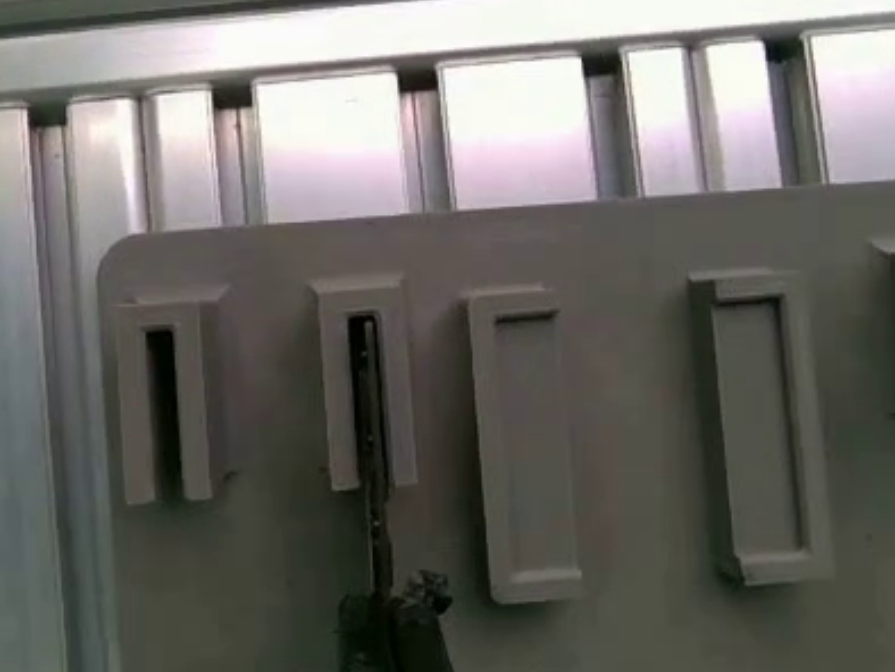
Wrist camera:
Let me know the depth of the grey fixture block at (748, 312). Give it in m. Estimated at 0.171 m.
